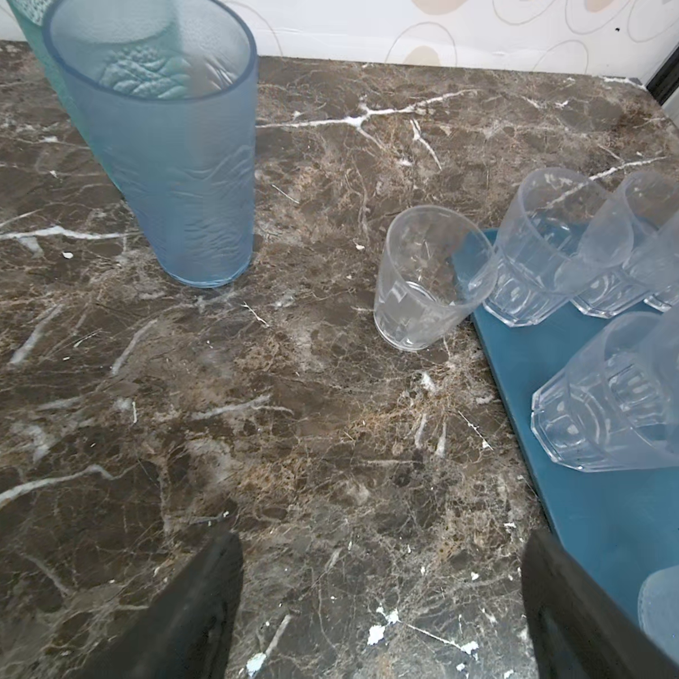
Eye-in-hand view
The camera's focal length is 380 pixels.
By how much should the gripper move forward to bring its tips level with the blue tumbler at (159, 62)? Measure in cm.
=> 19
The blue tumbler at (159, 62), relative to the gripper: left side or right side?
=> left
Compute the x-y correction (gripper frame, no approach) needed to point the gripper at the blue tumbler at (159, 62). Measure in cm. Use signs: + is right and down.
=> (-12, -12)
